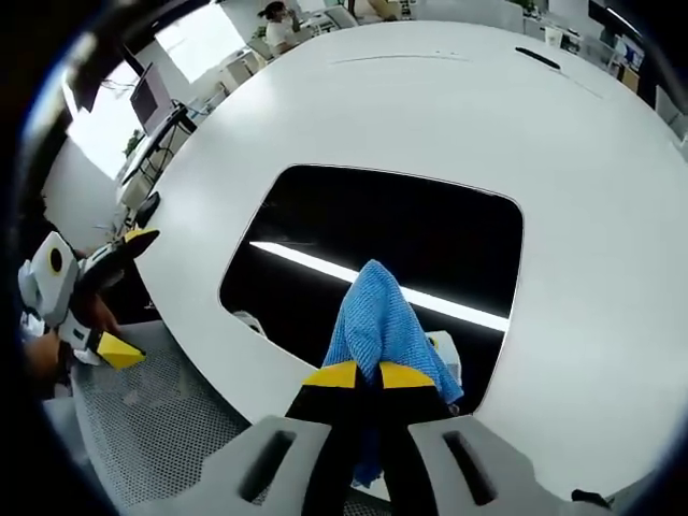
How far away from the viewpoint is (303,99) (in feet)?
1.01

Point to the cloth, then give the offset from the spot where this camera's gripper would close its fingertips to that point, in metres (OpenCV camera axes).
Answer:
[378,323], offset (0.001, -0.025, -0.020)

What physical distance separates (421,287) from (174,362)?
0.892ft

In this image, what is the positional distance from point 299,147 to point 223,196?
0.396 ft

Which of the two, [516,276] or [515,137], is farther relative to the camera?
[515,137]

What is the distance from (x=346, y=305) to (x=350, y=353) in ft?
0.08

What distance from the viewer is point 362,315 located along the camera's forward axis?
10.8 centimetres

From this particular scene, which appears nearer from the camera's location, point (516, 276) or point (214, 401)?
point (516, 276)

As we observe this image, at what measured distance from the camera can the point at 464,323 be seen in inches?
4.72

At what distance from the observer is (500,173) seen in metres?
0.15

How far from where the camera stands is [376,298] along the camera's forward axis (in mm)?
114

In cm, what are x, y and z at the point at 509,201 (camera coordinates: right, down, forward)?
(11.8, -4.5, 14.0)

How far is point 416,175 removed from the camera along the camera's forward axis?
17.2 cm

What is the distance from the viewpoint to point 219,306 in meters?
0.19

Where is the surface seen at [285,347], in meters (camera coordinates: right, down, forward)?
(-0.050, 0.063, 0.149)

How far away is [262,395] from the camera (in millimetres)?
145

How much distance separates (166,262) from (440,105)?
43.4 centimetres

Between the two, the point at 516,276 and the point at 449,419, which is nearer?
the point at 449,419
